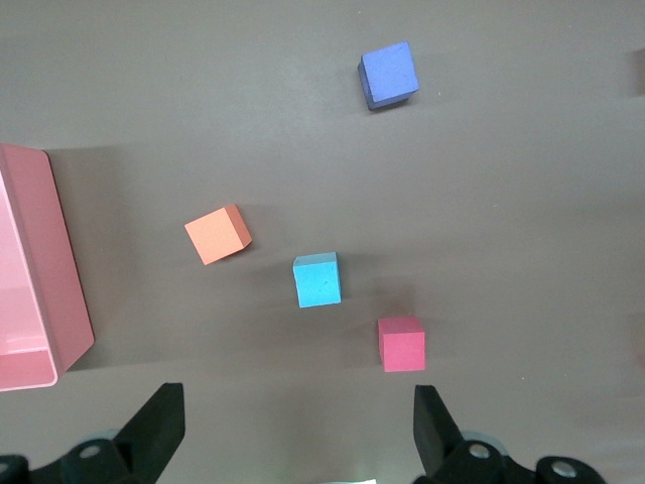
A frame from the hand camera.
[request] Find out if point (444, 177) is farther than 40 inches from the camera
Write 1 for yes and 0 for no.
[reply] 0
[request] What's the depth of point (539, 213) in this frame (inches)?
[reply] 22.5 inches
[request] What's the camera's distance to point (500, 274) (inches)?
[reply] 23.3 inches
